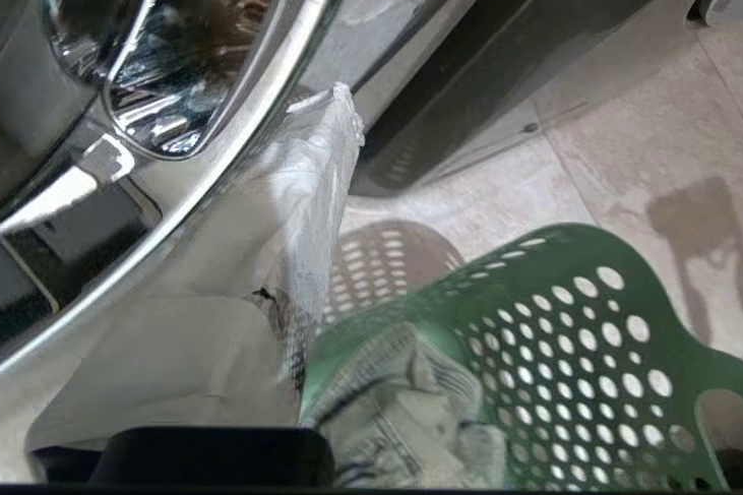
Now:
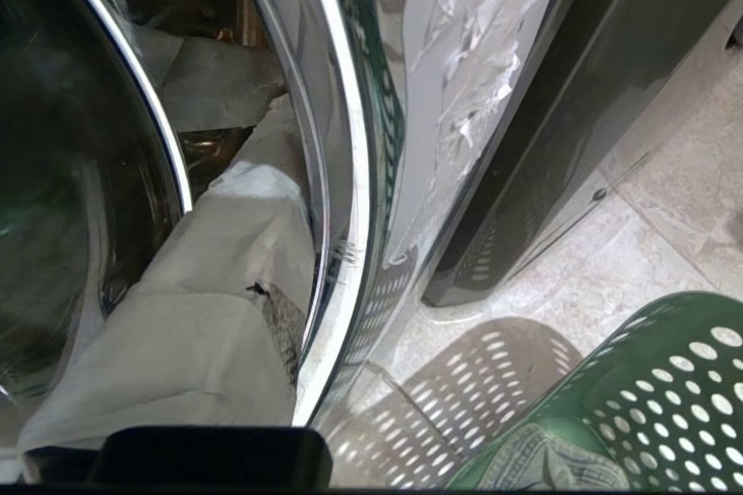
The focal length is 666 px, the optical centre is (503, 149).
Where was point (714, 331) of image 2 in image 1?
[599, 270]
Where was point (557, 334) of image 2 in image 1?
[454, 250]
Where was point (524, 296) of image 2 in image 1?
[433, 206]
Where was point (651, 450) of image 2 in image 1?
[511, 370]
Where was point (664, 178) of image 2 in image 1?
[593, 135]
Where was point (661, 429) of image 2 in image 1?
[526, 352]
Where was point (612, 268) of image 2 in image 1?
[522, 204]
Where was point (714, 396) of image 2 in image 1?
[582, 331]
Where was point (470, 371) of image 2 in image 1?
[362, 260]
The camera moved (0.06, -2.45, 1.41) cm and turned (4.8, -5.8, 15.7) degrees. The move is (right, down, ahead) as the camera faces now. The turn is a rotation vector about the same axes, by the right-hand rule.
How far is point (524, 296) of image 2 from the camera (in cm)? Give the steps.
Match in image 1: (433, 206)
Lens distortion: small
Without the rotation = (433, 206) rotated by (-4.8, 5.8, -15.7) degrees = (525, 270)
Disparity in y = 270 - 296 = -26 px
Pixels from centre = 270 - 149 = 121 px
Depth = (focal length · move down - pixels from centre · move ahead) / disparity = (666 · (-2.45) - 121 · 1.41) / (-26) = (-1631.7 - 170.61) / (-26) = -1802.31 / (-26) = 69.3 cm
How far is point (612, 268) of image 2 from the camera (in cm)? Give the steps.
Match in image 1: (522, 204)
Lens distortion: small
Without the rotation = (522, 204) rotated by (-4.8, 5.8, -15.7) degrees = (612, 244)
Disparity in y = 244 - 268 = -24 px
Pixels from centre = 244 - 149 = 95 px
Depth = (focal length · move down - pixels from centre · move ahead) / disparity = (666 · (-2.45) - 95 · 1.41) / (-24) = (-1631.7 - 133.95) / (-24) = -1765.65 / (-24) = 73.6 cm
